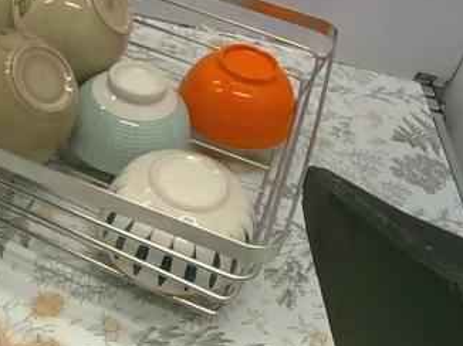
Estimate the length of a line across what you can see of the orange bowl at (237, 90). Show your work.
True size ≈ 9.7 cm
Edge pixels: (221, 48), (257, 150)
Size in pixels = √((257 - 221)² + (150 - 48)²) = 108 px
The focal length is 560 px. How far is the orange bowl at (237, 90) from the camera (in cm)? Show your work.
Distance from the camera = focal length × true size / size in pixels = 560 × 9.7 / 108 = 50.3 cm
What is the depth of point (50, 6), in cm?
45.5
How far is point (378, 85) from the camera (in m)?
0.670
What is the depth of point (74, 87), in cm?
41.0
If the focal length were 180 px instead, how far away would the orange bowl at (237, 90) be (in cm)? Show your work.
Distance from the camera = focal length × true size / size in pixels = 180 × 9.7 / 108 = 16.2 cm
